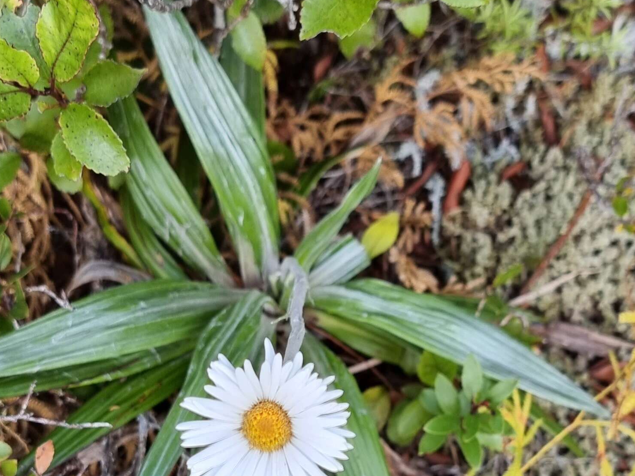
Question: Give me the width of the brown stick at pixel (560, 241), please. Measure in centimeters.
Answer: 0.3 centimetres.

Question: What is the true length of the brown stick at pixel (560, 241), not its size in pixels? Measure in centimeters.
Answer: 3.7 centimetres.

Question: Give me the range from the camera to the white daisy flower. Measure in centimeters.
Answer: 21.3 centimetres.

